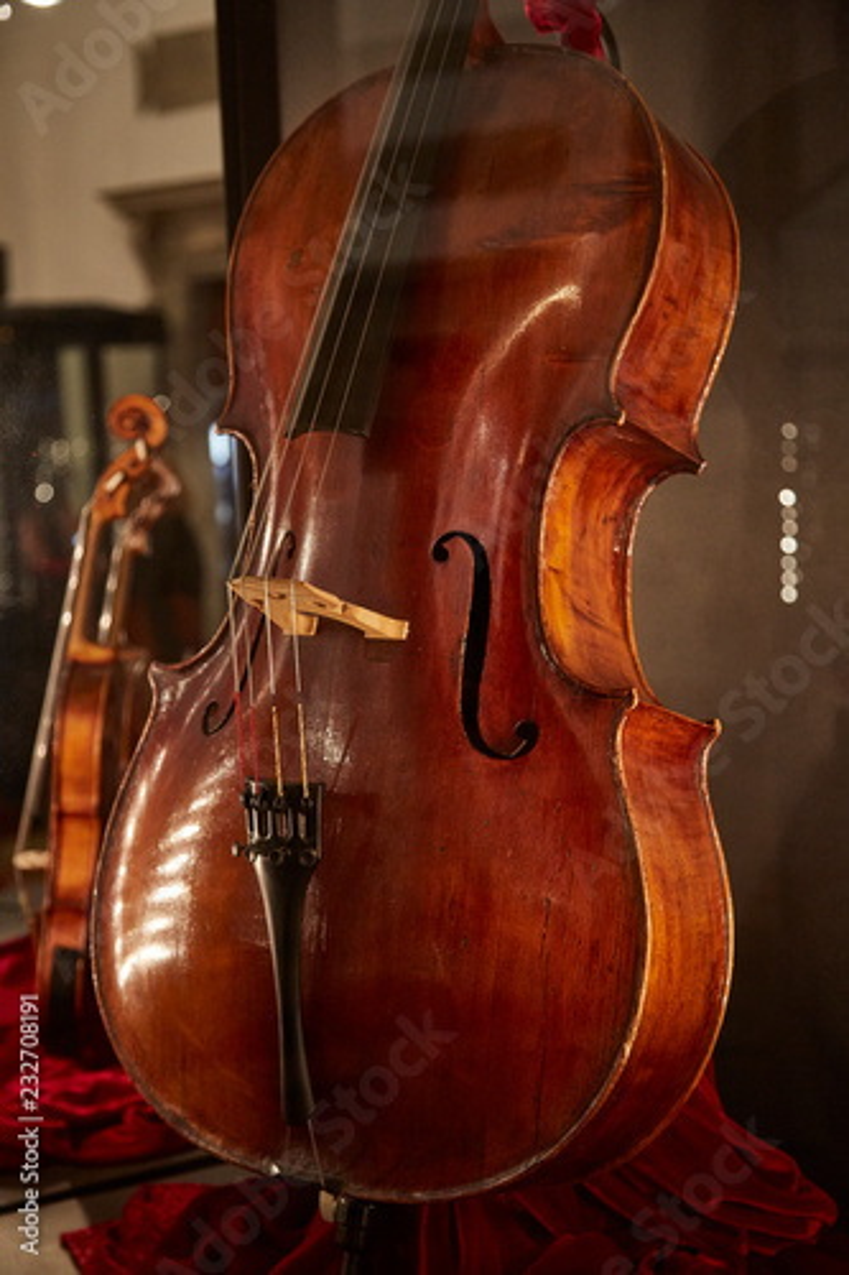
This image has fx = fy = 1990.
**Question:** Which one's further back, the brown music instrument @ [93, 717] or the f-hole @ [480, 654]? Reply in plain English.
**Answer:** Depth comparison of the brown music instrument @ [93, 717] and the f-hole @ [480, 654]: the farther is the brown music instrument.

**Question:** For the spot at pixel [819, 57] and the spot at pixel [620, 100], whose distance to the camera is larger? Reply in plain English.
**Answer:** Out of the spot at pixel [819, 57] and the spot at pixel [620, 100], the one further from the camera is the spot at pixel [819, 57].

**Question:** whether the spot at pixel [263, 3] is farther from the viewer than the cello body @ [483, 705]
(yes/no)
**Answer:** Yes.

